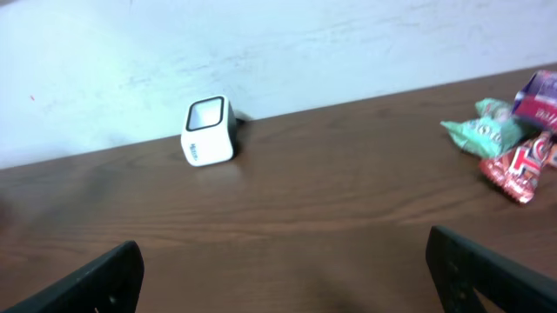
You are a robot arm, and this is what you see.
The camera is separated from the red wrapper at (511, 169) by 0.279 meters.
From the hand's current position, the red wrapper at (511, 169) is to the right.
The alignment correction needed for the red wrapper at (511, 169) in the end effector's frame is 0.234 meters to the right and 0.058 meters down.
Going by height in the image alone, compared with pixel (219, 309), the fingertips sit higher.
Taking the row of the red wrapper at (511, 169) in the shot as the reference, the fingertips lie below it.
